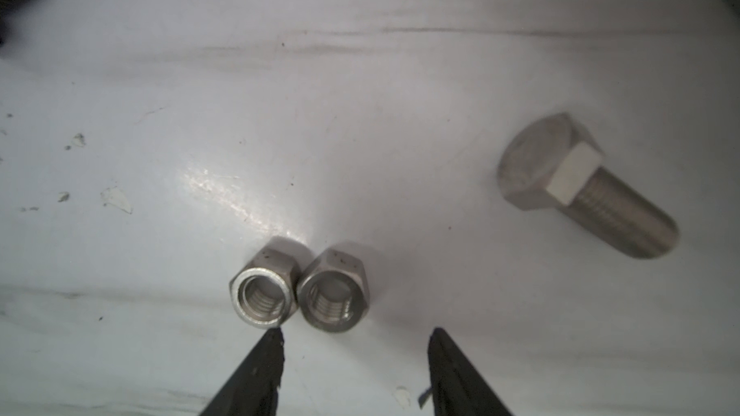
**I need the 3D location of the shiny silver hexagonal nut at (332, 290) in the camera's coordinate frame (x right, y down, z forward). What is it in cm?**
(-0.9, 3.3, 10.2)

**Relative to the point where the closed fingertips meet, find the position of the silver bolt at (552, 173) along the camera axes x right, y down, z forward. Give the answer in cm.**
(4.9, -5.6, -2.6)

